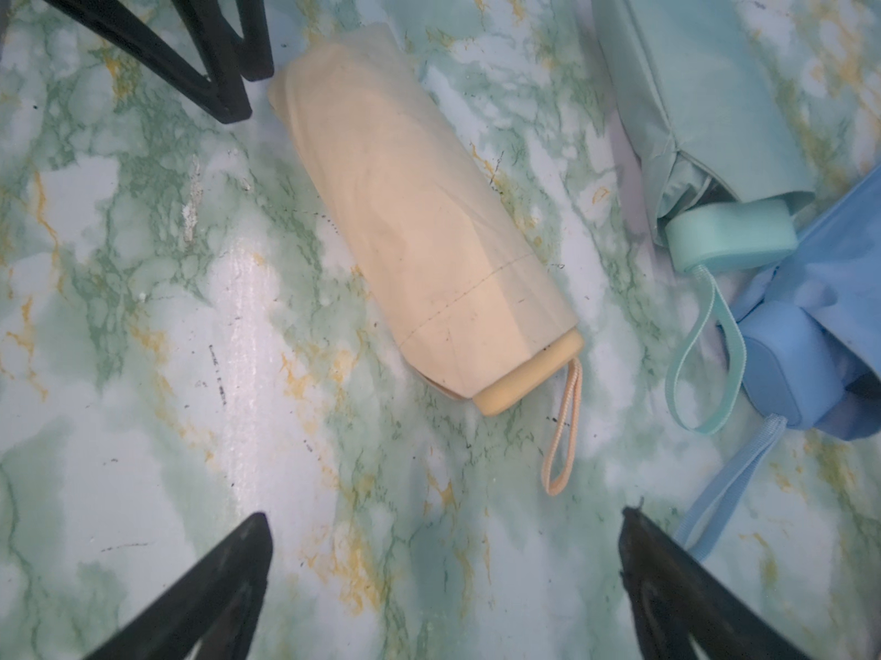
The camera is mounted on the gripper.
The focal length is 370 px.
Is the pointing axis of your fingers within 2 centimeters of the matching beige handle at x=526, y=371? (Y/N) N
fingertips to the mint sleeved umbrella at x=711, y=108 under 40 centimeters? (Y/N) Y
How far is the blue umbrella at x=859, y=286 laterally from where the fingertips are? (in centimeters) 18.0 centimeters to the right
